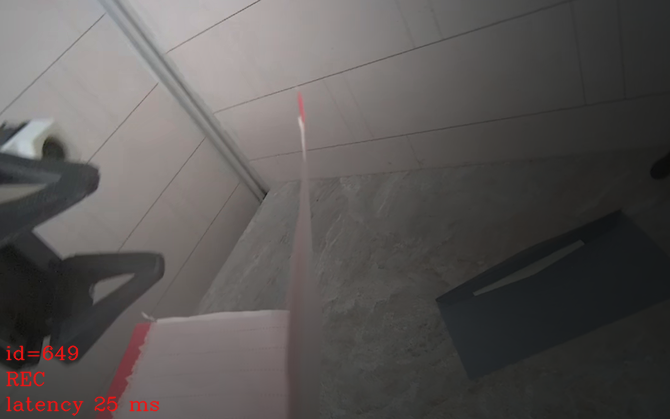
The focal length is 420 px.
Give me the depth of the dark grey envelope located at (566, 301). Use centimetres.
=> 46.7cm.
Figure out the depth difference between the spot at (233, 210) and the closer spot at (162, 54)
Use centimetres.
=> 13.5cm.
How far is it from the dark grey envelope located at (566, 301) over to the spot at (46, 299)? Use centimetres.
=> 48.0cm.
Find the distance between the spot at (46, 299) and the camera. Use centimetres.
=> 24.4cm.
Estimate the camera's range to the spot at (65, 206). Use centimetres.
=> 18.8cm.
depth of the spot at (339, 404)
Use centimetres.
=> 51.8cm.
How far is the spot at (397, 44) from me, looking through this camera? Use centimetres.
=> 58.8cm.
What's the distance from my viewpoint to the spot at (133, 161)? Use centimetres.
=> 76.4cm.
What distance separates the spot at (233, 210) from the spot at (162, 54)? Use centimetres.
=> 31.9cm.
